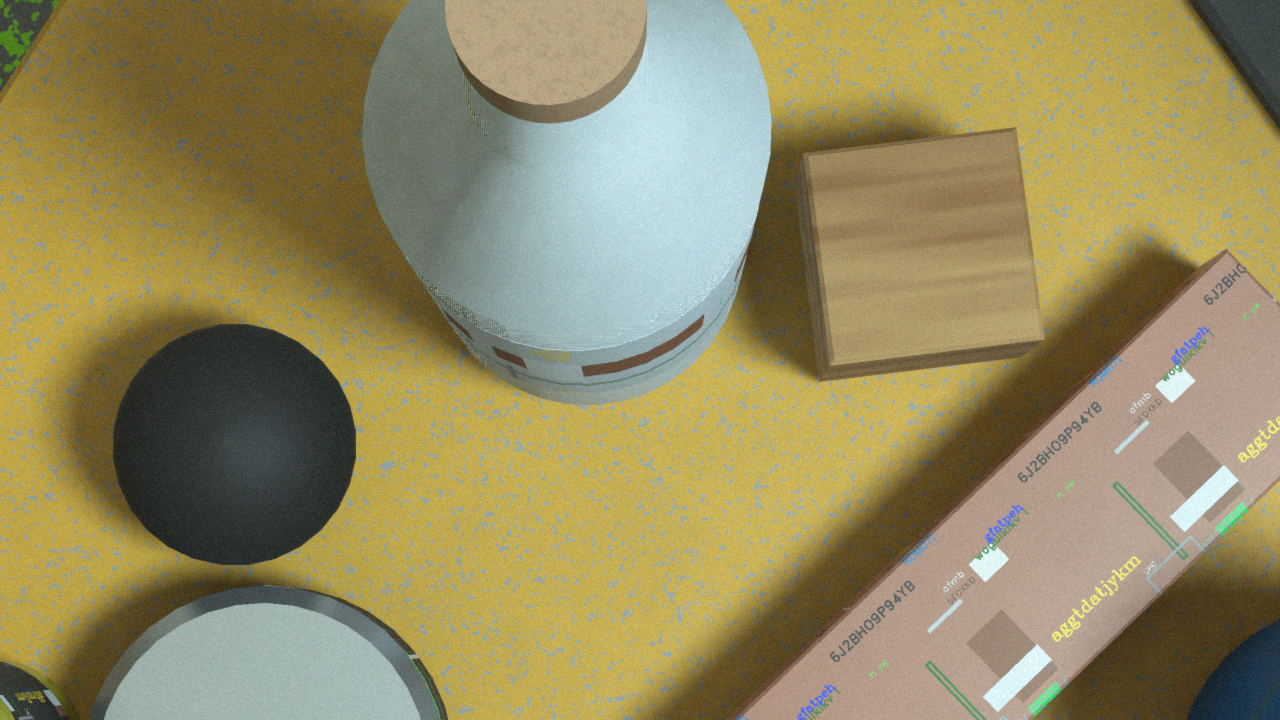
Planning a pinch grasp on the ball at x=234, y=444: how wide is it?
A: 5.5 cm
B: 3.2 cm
A
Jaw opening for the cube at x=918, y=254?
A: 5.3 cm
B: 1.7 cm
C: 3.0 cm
A
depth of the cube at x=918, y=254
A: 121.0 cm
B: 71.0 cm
B
